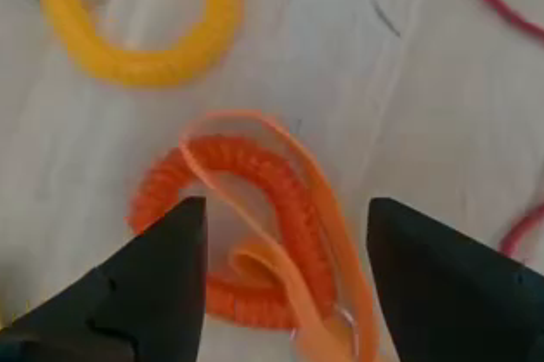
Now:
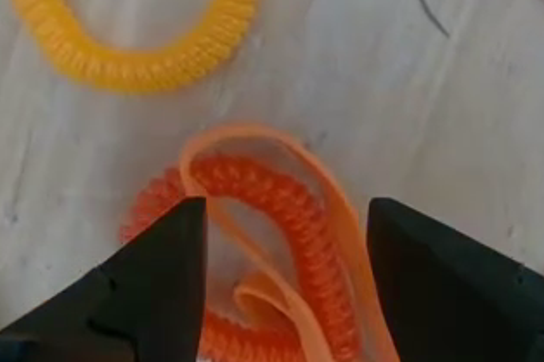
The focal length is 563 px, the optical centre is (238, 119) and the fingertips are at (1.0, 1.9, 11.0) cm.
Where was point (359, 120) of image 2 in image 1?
[331, 108]
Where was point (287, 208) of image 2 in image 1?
[274, 180]
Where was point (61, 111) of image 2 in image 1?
[83, 103]
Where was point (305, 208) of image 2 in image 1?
[289, 180]
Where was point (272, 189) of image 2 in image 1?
[261, 164]
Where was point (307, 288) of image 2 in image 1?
[293, 249]
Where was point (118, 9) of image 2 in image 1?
[130, 21]
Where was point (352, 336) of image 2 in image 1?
[331, 288]
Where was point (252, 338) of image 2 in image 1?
[246, 294]
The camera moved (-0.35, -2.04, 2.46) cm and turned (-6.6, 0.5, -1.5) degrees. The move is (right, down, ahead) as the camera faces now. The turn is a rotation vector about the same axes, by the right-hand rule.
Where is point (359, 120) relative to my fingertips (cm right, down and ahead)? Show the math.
Same point in image 1: (331, 108)
Lens distortion: small
Without the rotation = (331, 108) rotated by (6.6, -0.5, 1.5) degrees = (328, 45)
Parallax in y = 45 - 120 = -75 px
Pixels from centre = 45 - 119 = -74 px
Depth = (focal length * move down - pixels from centre * move ahead) / parallax = (563 * (-2.04) - (-74) * 2.46) / (-75) = (-1148.52 - (-182.04)) / (-75) = -966.48 / (-75) = 12.9 cm
Right of the camera = (x - centre x) * depth / focal length = (359 - 238) * 12.9 / 563 = 2.8 cm
Down from the camera = (y - centre y) * depth / focal length = (120 - 119) * 12.9 / 563 = 0.0 cm
Offset = (right, down, depth) - fingertips = (2.8, 0.0, 12.9) - (1.0, 1.9, 11.0) = (1.8, -1.9, 1.9) cm
Is that point where the fingertips would close? no
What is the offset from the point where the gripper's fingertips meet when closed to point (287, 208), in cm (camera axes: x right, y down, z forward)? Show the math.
Same point in image 1: (274, 180)
Lens distortion: small
Without the rotation = (274, 180) rotated by (6.6, -0.5, 1.5) degrees = (268, 116)
Parallax in y = 116 - 208 = -92 px
Pixels from centre = 116 - 119 = -3 px
Depth = (focal length * move down - pixels from centre * move ahead) / parallax = (563 * (-2.04) - (-3) * 2.46) / (-92) = (-1148.52 - (-7.38)) / (-92) = -1141.14 / (-92) = 12.4 cm
Right of the camera = (x - centre x) * depth / focal length = (287 - 238) * 12.4 / 563 = 1.1 cm
Down from the camera = (y - centre y) * depth / focal length = (208 - 119) * 12.4 / 563 = 2.0 cm
Offset = (right, down, depth) - fingertips = (1.1, 2.0, 12.4) - (1.0, 1.9, 11.0) = (0.1, 0.1, 1.4) cm
Is that point where the fingertips would close? maybe
